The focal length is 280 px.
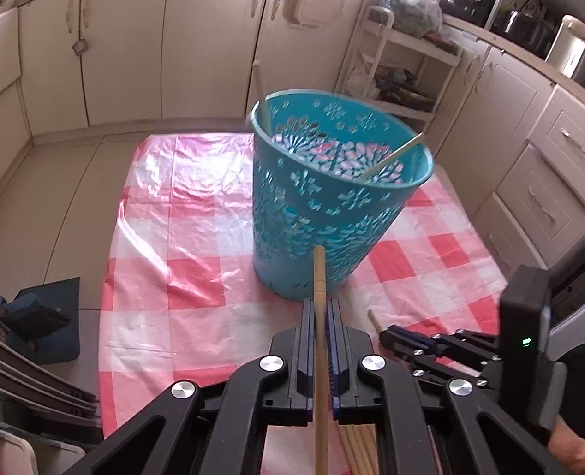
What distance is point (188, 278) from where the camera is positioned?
26.0 centimetres

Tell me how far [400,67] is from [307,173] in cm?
118.4

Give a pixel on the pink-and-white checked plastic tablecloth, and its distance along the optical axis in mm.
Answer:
(188,231), 296 mm

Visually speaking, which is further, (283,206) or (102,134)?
(102,134)

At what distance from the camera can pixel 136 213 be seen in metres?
0.293

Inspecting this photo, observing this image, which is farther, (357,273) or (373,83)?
(373,83)

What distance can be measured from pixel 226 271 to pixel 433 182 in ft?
1.280

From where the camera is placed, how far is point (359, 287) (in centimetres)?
29.3

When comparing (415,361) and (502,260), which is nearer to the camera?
(415,361)

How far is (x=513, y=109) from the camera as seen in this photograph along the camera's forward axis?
0.645 m

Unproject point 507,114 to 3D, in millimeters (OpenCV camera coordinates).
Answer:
(701, -410, 671)

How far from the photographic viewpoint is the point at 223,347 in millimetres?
224

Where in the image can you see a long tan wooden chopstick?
[320,351]

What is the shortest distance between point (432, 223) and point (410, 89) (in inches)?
32.74

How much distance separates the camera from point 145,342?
8.21 inches

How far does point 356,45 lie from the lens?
3.048ft

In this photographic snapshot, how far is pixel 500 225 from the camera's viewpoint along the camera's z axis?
2.506 ft

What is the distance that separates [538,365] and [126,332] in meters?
0.303

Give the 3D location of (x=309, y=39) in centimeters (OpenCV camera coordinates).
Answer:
(5.0, -77.3, 91.7)
